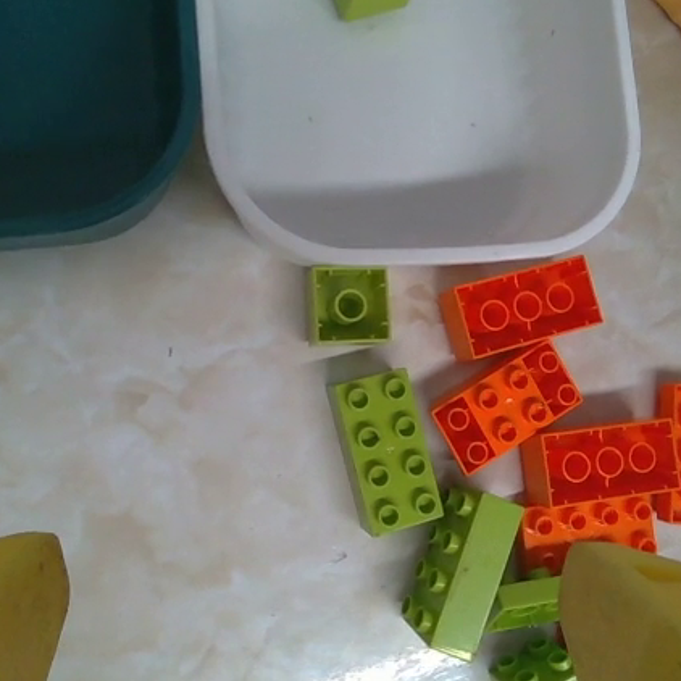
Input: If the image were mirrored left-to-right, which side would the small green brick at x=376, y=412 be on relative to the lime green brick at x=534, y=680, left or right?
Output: right
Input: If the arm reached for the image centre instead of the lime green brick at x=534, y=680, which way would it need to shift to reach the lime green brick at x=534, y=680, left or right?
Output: right
